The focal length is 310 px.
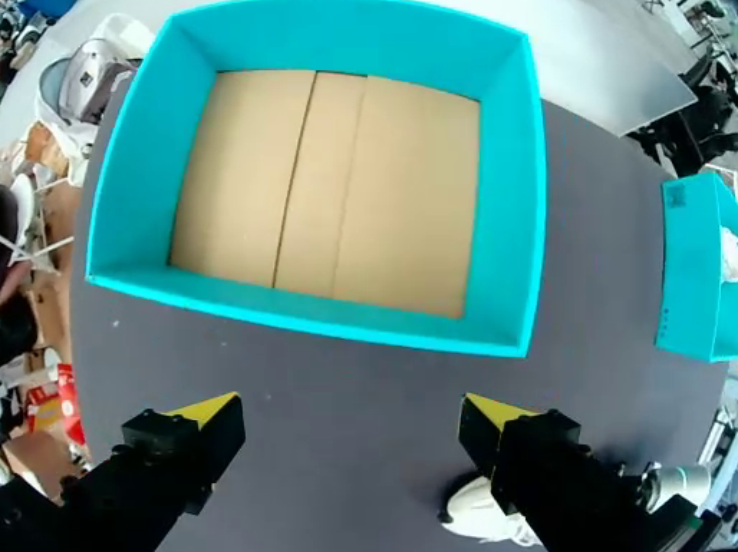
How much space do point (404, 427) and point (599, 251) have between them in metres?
0.36

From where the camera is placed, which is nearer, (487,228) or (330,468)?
(487,228)

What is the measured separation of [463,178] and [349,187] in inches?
5.18

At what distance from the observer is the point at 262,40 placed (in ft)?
0.84

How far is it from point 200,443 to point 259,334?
0.897 feet

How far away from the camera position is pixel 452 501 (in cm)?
30.0

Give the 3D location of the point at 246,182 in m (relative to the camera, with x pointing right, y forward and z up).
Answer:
(-0.140, 0.319, 0.109)

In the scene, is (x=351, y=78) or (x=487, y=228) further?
(x=351, y=78)

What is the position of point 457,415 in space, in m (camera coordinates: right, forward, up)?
(0.111, 0.337, -0.171)

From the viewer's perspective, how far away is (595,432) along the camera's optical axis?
1.139 feet

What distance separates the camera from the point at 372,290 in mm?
325

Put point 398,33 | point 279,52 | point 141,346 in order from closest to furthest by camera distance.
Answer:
point 398,33 < point 279,52 < point 141,346

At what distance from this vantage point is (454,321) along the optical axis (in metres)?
0.29

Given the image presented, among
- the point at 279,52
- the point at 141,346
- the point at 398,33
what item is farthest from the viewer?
the point at 141,346

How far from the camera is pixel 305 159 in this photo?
32.2cm

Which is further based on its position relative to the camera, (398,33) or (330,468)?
(330,468)

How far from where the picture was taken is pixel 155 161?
10.03 inches

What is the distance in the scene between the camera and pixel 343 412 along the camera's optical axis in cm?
33.2

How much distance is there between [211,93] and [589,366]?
652 mm

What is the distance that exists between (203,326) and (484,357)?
13.44 inches

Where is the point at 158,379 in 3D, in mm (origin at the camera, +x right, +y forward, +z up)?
(-284, 323, -140)

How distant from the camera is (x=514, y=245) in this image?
229 mm

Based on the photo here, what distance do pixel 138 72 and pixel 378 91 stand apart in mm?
276
